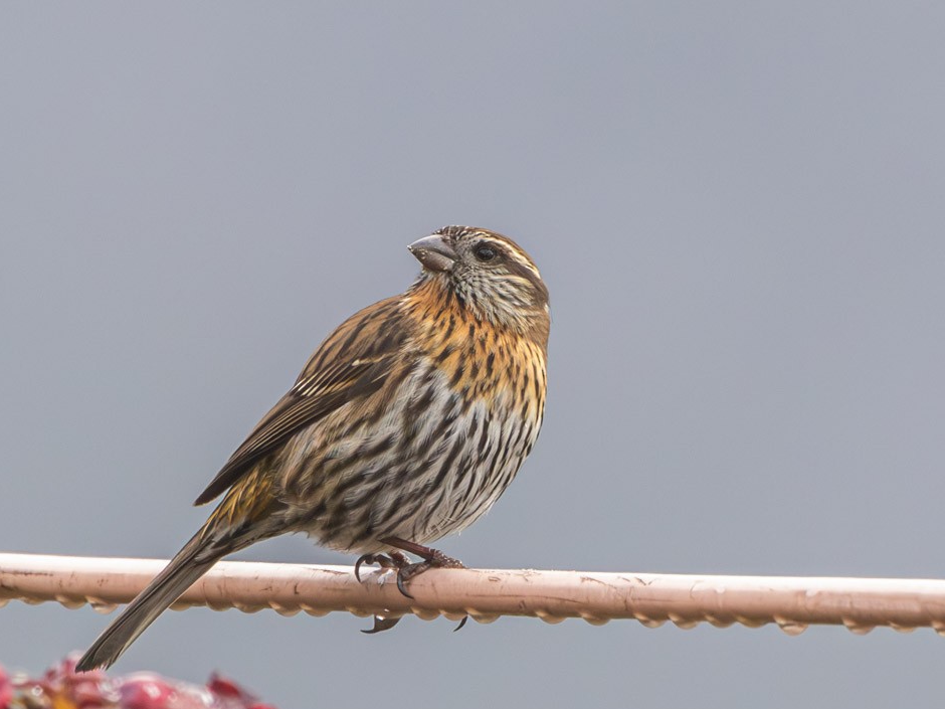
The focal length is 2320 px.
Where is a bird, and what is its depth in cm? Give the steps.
Position in the image: (384, 428)
Edge pixels: (80, 667), (543, 284)
Apparent size = sqrt((543 - 80)^2 + (667 - 284)^2) = 601 px
Actual size ≈ 13.7 cm
Depth = focal length * actual size / apparent size = 2320 * 13.7 / 601 = 52.9 cm
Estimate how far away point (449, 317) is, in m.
0.546
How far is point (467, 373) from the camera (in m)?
0.531
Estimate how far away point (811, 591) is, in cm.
30.6
